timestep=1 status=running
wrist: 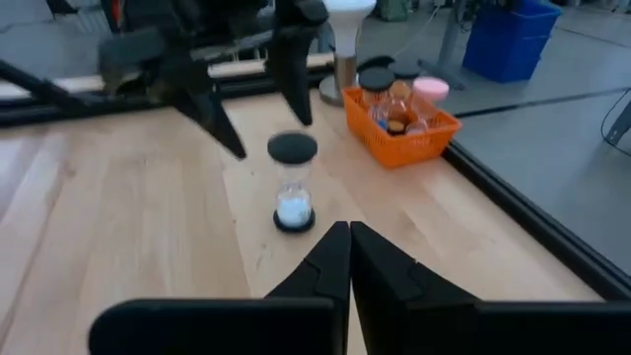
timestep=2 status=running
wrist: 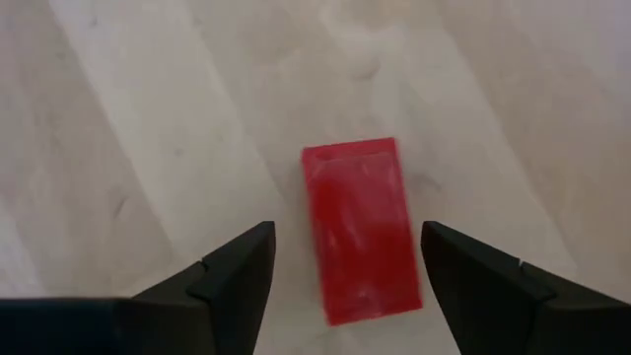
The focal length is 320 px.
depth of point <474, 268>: 7.6 cm
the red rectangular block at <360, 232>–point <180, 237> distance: 6.9 cm
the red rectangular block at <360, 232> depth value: 11.0 cm
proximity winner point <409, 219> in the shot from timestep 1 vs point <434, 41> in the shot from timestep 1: point <409, 219> in the shot from timestep 1
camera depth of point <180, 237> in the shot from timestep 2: 12.3 cm
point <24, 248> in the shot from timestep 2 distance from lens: 11.9 cm
